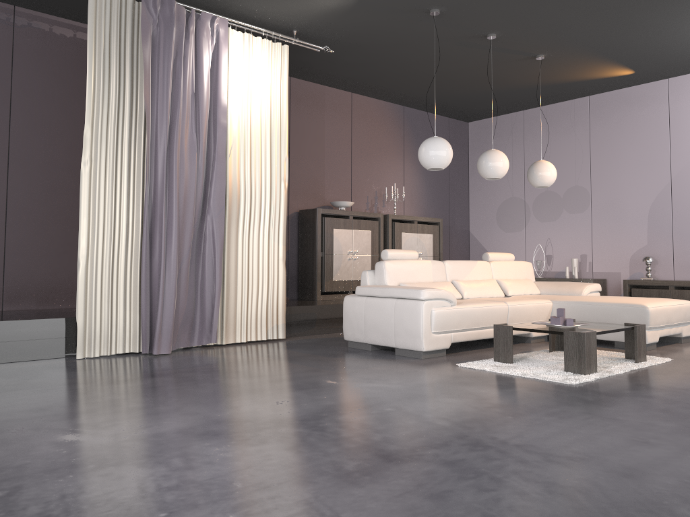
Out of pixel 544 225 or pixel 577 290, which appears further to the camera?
pixel 544 225

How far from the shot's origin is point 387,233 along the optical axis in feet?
25.3

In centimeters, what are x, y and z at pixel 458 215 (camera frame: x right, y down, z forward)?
(176, -22, 927)

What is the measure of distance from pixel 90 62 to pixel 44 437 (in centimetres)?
311

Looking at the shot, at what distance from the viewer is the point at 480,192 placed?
9295 millimetres

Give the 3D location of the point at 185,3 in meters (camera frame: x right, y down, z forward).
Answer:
(-1.40, -1.98, 5.25)

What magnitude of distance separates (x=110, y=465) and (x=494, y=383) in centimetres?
229

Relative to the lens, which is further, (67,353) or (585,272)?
(585,272)

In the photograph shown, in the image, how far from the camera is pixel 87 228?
4524 mm

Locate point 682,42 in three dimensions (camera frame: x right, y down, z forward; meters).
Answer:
(3.44, -1.91, 6.08)

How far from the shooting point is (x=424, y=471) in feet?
6.70

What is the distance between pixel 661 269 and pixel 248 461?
6.58 metres

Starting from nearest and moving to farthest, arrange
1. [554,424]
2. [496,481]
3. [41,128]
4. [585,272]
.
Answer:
[496,481], [554,424], [41,128], [585,272]

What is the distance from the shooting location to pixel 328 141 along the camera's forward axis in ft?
25.0

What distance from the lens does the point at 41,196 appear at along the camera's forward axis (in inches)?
212

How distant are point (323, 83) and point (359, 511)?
251 inches

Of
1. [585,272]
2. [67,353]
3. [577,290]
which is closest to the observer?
[67,353]

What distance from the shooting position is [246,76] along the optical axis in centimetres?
550

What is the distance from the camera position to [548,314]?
5607 mm

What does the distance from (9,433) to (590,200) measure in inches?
286

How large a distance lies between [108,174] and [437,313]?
277cm

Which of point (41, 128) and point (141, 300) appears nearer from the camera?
point (141, 300)

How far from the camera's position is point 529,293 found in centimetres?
628
